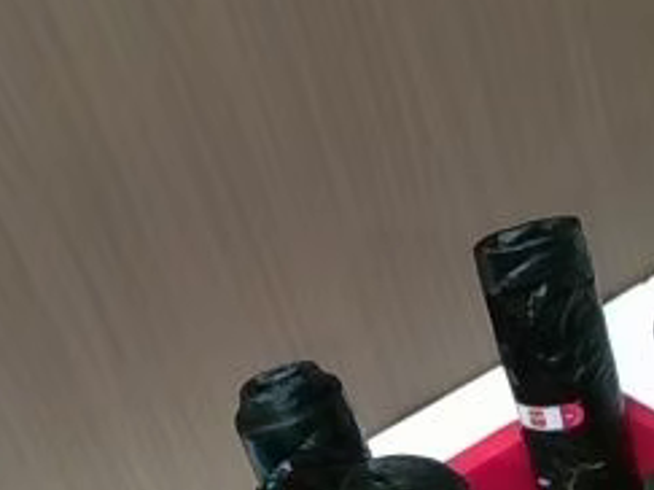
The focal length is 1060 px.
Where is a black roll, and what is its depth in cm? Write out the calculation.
Location: (536, 270)
Endpoints: (524, 424), (623, 399)
Apparent size = √((623 − 524)² + (424 − 399)²) = 102 px
Real size ≈ 4.3 cm
Depth = focal length × real size / apparent size = 1060 × 4.3 / 102 = 44.7 cm
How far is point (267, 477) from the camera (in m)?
0.38
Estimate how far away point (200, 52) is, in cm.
54.5
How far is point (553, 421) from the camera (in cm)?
43.4
